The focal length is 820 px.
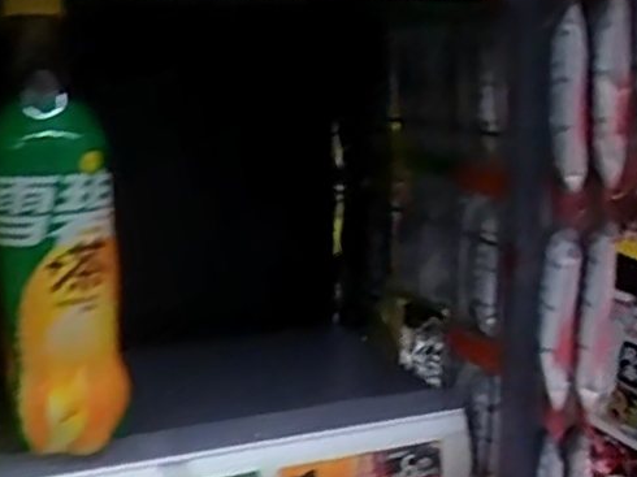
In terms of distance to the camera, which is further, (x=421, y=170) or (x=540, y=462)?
(x=421, y=170)

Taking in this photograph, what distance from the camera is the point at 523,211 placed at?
0.45 metres

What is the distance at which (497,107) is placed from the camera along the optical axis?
48.5cm

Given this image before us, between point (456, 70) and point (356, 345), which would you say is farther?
point (356, 345)

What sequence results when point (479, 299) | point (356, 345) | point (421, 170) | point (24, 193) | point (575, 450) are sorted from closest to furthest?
point (24, 193) → point (575, 450) → point (479, 299) → point (421, 170) → point (356, 345)

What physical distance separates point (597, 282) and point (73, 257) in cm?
27.1

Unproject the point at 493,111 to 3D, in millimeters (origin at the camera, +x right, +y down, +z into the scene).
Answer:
(103, -75, 491)

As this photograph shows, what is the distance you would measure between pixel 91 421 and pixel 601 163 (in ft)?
0.97

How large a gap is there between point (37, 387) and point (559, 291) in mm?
278

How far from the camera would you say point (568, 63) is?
424 mm

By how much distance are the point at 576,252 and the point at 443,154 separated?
18.2 centimetres

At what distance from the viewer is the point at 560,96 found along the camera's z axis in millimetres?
430

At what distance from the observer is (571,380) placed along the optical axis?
1.469 feet

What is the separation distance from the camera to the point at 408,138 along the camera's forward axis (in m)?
0.64

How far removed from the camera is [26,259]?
1.342 ft

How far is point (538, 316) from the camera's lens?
1.479 ft

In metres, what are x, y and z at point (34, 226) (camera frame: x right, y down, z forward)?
(-0.141, -0.006, 0.406)

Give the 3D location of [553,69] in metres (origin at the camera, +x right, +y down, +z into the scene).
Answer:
(0.120, -0.086, 0.428)

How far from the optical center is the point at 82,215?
16.20 inches

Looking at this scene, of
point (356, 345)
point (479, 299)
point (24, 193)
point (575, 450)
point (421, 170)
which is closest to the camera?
point (24, 193)

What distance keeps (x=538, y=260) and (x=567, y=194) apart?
4.1 centimetres

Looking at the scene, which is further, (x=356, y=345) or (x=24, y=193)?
(x=356, y=345)

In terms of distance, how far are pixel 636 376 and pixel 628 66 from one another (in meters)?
1.70
